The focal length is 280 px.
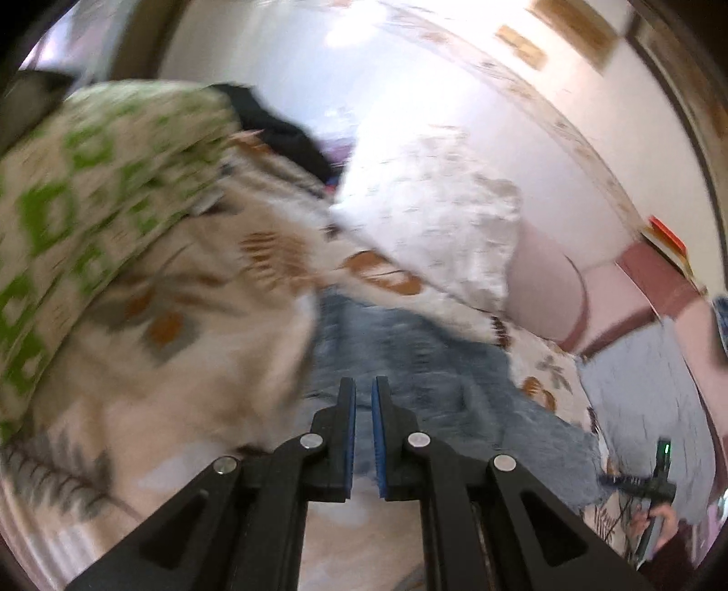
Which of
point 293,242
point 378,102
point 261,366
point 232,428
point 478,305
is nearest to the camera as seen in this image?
point 232,428

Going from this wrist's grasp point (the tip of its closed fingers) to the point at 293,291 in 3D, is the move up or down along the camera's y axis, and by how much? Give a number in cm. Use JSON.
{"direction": "up", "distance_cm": 5.8}

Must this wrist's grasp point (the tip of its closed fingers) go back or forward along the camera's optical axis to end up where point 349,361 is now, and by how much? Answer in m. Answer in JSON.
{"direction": "forward", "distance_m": 0.106}

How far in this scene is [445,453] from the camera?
2.68 inches

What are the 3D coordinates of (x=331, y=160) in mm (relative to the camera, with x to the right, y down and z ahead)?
(-57, -311, 509)

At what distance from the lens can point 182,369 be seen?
161mm

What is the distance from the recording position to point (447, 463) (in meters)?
0.06

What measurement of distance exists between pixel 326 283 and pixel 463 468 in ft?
0.97

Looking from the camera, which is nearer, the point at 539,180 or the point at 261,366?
the point at 261,366

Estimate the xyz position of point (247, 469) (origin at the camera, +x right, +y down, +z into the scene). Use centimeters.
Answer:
(-3.1, 4.4, 6.5)

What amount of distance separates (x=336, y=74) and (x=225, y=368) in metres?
0.84

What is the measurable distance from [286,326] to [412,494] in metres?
0.21

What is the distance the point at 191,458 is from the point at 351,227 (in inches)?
16.47

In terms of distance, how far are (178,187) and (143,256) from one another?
0.10m

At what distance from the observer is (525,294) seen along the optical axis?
60.5 centimetres

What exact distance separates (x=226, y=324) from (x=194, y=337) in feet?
0.13

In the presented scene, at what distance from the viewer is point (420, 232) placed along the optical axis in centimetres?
45.3

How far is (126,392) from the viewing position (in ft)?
0.43

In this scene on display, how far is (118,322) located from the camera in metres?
0.17

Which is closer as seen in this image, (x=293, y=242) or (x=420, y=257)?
(x=293, y=242)

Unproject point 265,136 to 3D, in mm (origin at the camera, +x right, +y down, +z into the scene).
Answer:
(-180, -339, 439)

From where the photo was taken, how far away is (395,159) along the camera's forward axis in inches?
17.73

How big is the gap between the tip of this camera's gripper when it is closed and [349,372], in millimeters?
98

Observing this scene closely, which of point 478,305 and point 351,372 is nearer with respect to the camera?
point 351,372

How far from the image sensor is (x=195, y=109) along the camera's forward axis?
0.20 m

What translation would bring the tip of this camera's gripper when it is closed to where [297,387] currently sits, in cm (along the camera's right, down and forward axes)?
(-5.2, 2.9, 9.7)

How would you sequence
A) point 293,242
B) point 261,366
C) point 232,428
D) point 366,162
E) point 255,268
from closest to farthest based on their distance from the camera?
point 232,428 < point 261,366 < point 255,268 < point 293,242 < point 366,162
